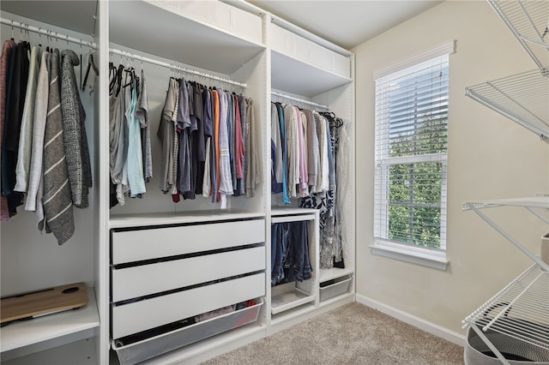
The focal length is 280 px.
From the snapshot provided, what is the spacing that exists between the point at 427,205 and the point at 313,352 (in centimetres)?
134

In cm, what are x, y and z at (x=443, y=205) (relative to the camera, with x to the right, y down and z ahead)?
(124, 17, 201)

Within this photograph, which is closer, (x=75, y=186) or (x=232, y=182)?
(x=75, y=186)

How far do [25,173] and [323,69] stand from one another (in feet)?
6.92

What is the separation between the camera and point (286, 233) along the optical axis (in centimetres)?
223

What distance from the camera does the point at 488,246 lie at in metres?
1.75

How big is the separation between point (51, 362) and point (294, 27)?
2706 mm

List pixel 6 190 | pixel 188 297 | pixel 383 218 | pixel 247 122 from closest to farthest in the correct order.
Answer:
pixel 6 190
pixel 188 297
pixel 247 122
pixel 383 218

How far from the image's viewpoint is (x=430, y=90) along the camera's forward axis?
2.08 meters

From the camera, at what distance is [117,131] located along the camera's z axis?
1.55 metres

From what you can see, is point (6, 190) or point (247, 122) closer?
point (6, 190)

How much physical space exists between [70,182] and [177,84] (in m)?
0.83

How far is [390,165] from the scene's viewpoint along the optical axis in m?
2.34

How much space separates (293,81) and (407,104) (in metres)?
1.01

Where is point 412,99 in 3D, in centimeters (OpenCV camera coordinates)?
(110, -66, 220)

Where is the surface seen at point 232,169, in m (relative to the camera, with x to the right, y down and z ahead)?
(-0.29, -0.09, 1.91)

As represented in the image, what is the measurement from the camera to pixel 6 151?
1.31 metres

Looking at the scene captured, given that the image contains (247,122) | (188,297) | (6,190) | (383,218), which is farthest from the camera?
(383,218)

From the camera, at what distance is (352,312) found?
7.68 feet

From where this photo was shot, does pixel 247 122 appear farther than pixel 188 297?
Yes

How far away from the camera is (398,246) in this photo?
2.30 metres

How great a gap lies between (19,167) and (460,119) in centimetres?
256

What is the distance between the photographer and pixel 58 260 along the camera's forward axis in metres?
1.74
